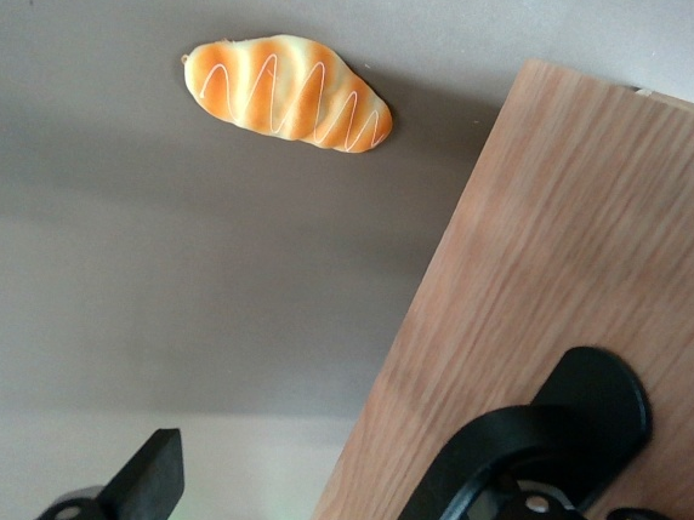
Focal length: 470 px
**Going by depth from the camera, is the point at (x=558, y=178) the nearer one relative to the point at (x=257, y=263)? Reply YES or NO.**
YES

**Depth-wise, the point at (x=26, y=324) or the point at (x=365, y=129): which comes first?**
I'd say the point at (x=365, y=129).

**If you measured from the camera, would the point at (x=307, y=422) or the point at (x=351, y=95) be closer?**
That's the point at (x=351, y=95).

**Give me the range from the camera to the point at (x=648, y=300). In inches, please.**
Approximately 4.5 in.

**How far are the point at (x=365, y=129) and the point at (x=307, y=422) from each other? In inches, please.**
I'd say 12.6 in.

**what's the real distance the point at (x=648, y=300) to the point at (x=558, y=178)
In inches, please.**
That's roughly 1.7 in.

